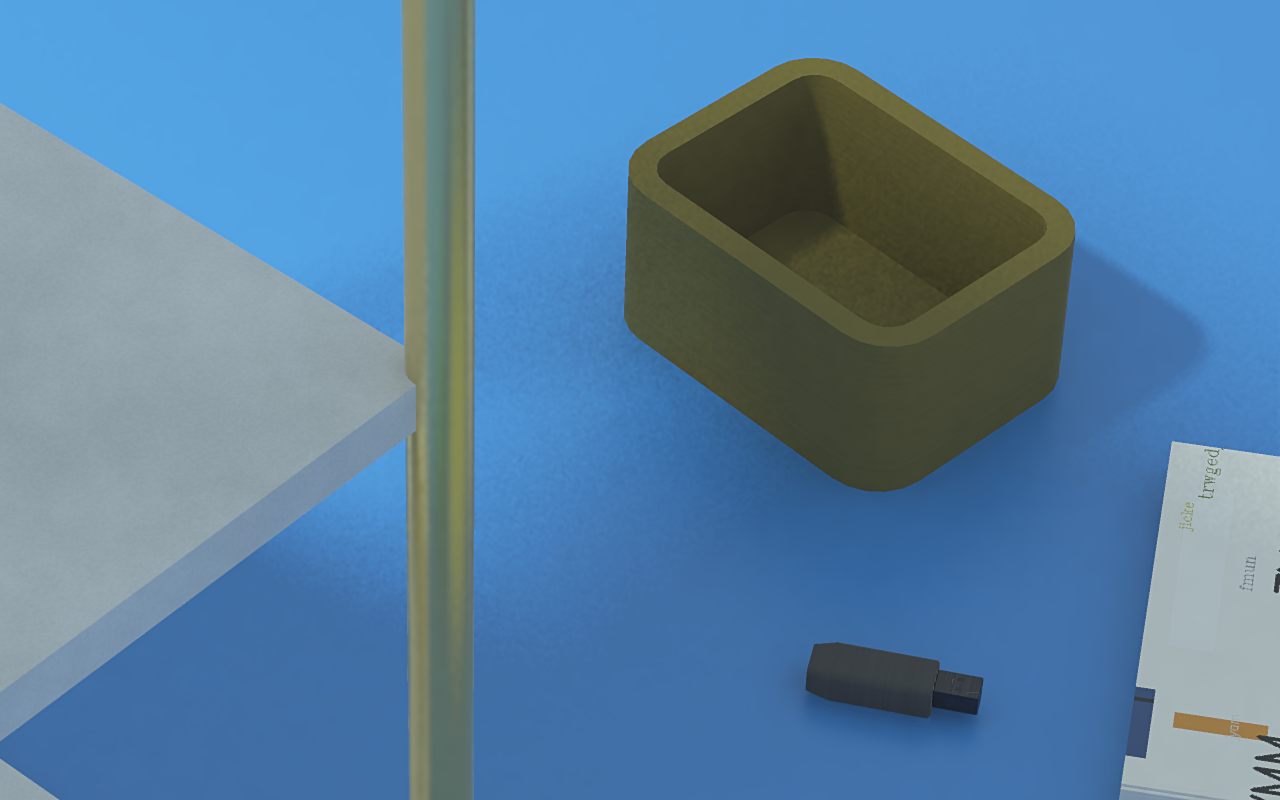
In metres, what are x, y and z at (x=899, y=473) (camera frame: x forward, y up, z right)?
(1.273, -0.020, 0.071)

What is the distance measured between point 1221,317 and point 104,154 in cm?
33.2

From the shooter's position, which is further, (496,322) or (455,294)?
(496,322)

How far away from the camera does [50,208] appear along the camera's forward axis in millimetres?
989

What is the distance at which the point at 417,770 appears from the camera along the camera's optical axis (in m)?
1.029

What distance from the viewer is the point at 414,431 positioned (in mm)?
959

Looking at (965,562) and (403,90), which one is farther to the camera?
(965,562)

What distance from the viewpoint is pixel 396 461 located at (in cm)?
128.0

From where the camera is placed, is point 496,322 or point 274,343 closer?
point 274,343

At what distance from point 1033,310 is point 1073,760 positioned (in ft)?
0.455

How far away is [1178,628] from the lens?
48.12 inches

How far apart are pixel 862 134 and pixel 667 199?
0.074 metres

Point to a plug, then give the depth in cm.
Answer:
[889,681], 120.7 cm

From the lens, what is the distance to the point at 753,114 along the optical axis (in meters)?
1.319

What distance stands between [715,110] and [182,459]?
407 millimetres

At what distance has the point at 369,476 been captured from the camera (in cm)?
127.5

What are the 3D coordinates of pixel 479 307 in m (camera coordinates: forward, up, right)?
(1.328, 0.026, -0.046)

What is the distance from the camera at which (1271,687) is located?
1207mm
